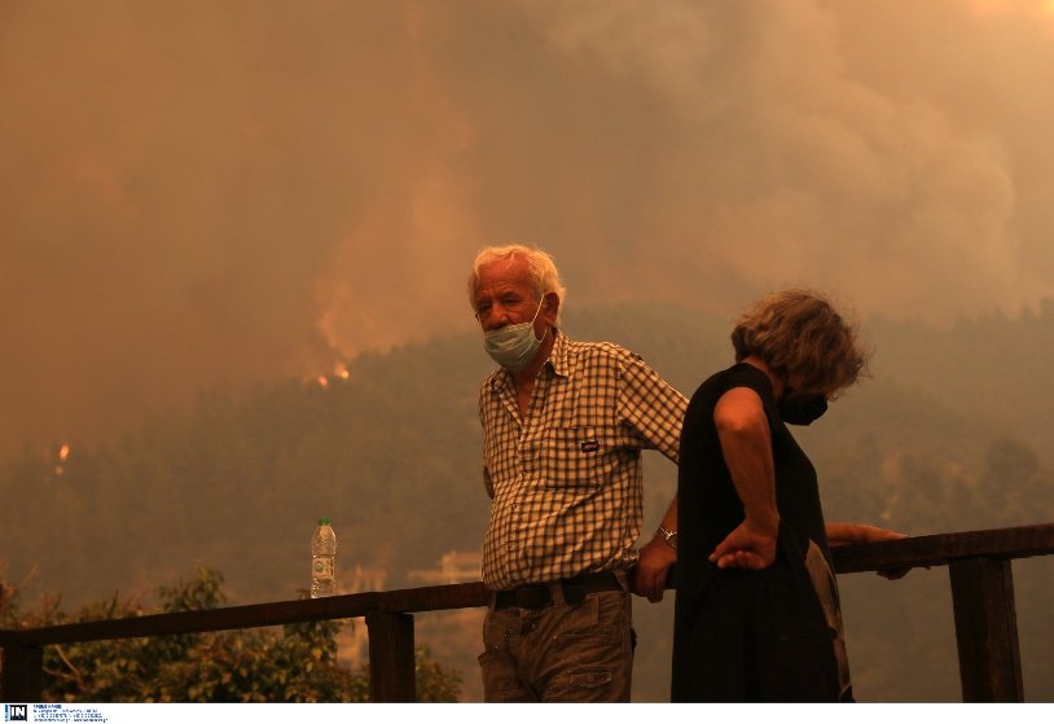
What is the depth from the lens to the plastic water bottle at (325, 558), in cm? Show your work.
Edges: (324, 518), (323, 597)
Real span across the line of sight ≈ 21.4 cm
Span in the image = √((324 − 323)² + (597 − 518)²) = 79 px
Focal length ≈ 3190 px
Distance = focal length × real span ÷ span in the image = 3190 × 21.4 ÷ 79 = 864.1 cm
